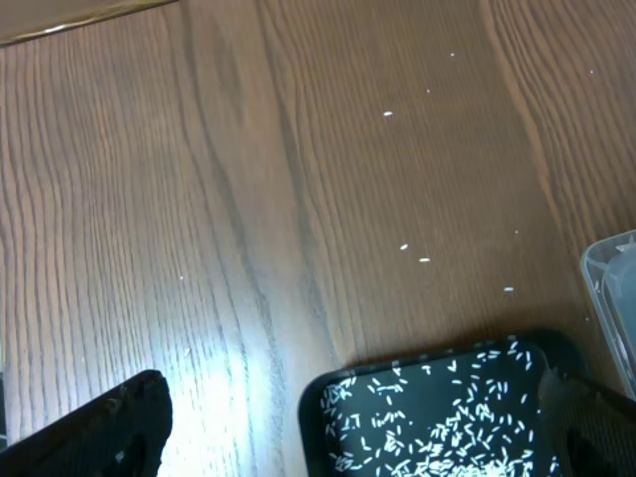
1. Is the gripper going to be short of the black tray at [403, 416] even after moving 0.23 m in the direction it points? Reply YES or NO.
NO
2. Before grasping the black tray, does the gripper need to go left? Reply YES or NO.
NO
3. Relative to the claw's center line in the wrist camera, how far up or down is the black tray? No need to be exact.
down by 0.18 m
